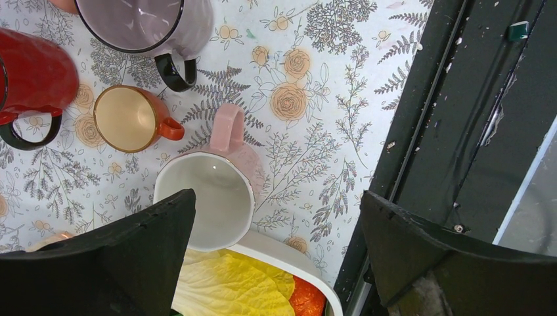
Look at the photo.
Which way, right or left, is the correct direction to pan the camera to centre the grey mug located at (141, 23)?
Left
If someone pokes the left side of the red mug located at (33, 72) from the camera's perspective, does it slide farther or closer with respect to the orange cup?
Closer
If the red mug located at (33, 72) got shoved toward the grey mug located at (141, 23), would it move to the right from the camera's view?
Yes
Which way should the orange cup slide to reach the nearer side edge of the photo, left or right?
Left
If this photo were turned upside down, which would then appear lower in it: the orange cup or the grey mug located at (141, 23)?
The grey mug
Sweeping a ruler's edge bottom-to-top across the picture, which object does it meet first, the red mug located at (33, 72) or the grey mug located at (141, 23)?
The red mug
